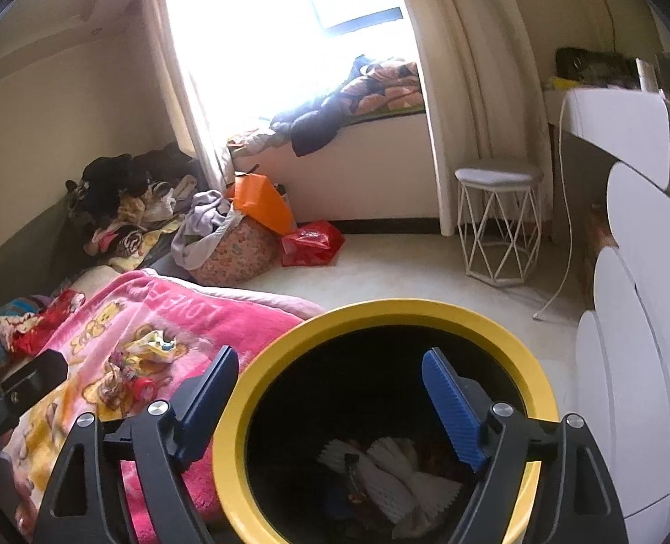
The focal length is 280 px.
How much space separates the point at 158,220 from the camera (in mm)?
1563

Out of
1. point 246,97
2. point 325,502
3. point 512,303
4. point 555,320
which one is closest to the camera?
point 325,502

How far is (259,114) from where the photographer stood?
1938 mm

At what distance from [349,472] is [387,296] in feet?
2.964

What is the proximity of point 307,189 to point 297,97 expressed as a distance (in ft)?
1.942

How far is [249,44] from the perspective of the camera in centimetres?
182.1

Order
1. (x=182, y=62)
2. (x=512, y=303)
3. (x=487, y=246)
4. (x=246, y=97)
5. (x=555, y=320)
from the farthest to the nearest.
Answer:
1. (x=246, y=97)
2. (x=182, y=62)
3. (x=487, y=246)
4. (x=512, y=303)
5. (x=555, y=320)

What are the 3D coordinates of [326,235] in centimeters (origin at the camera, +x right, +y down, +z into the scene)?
(-4.5, -20.2, 156.9)

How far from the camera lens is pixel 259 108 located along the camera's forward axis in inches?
76.69

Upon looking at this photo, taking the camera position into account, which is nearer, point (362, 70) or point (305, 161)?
point (362, 70)

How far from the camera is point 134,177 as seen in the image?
135.6 cm

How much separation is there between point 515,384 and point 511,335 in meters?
0.044

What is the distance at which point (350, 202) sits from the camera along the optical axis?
1590 mm

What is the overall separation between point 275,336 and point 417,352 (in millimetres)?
174

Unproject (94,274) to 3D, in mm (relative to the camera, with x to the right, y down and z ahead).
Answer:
(-1343, 5, 1139)

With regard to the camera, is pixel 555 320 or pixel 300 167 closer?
pixel 555 320

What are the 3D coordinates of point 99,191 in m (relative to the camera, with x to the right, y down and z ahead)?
(-1.494, -0.525, 1.269)

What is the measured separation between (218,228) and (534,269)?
157.0 centimetres

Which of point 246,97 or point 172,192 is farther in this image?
point 246,97

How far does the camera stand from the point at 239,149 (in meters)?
1.736

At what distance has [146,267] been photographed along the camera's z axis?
57.82 inches

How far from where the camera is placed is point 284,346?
270 millimetres

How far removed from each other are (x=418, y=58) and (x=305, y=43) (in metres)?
1.456
